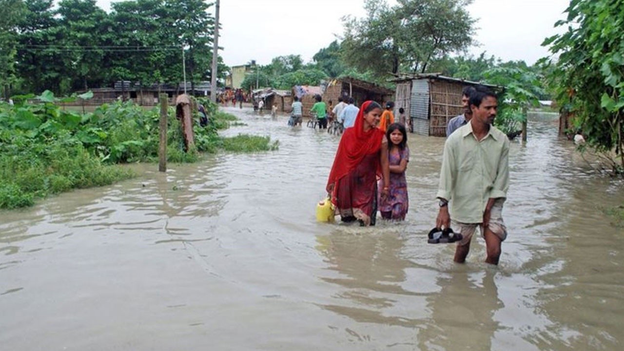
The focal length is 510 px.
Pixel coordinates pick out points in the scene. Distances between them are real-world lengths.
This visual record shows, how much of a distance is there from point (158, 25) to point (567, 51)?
139 ft

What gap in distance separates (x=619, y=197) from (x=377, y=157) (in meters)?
4.86

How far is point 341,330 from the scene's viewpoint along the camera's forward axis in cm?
325

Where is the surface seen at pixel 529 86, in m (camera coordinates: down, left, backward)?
(-2.91, -7.10, -16.62)

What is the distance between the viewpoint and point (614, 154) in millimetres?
13344

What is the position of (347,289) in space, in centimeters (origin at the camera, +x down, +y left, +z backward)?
(90, -28, -400)

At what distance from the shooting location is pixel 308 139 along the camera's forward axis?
17.7 meters

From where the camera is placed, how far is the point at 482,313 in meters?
3.54

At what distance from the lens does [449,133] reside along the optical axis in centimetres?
577

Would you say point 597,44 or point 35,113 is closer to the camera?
point 597,44

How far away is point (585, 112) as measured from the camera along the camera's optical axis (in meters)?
8.05

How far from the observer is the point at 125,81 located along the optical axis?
4541cm

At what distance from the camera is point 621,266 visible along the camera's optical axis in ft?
15.1

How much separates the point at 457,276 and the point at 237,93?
55120 millimetres

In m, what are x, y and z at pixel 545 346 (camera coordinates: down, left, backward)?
(1.03, -1.41, -3.07)

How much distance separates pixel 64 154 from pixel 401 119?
13.8 metres

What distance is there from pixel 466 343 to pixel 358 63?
31818 mm

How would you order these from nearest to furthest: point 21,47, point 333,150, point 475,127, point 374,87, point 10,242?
point 475,127
point 10,242
point 333,150
point 374,87
point 21,47

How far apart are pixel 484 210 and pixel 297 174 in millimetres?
6158

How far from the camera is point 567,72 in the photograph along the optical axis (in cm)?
810

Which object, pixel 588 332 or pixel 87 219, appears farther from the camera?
pixel 87 219

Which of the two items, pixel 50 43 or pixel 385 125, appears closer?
pixel 385 125

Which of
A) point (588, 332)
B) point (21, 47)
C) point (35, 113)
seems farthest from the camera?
point (21, 47)
